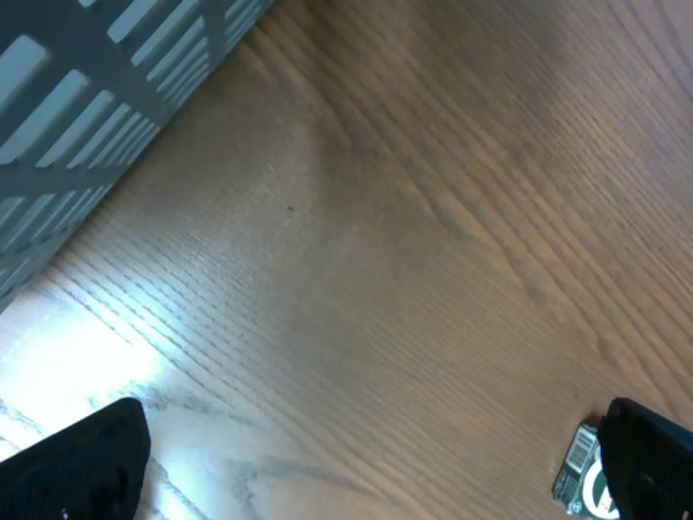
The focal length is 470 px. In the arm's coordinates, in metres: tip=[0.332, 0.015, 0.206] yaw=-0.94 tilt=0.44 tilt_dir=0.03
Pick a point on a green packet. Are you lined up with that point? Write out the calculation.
Green packet: at (579, 488)
Going straight down, the gripper lands at: (283, 281)
Offset right in the picture ≈ 0.220 m
Offset up in the picture ≈ -0.165 m
Picture right, in the arm's axes = (cos(yaw), sin(yaw)) = (cos(-0.94), sin(-0.94)) = (0.590, -0.808)
Picture up, in the arm's axes = (-sin(yaw), cos(yaw)) = (0.808, 0.590)
Move = offset right · picture right + offset up · picture up = 0.220 · (0.590, -0.808) + (-0.165) · (0.808, 0.590) = (-0.004, -0.275) m
Goal = tip + move = (0.332, 0.015) + (-0.004, -0.275) = (0.328, -0.260) m
Distance to move = √((-0.004)² + (-0.275)²) = 0.275 m
Lined up (within 0.02 m)? 0.275 ≥ 0.02, so no
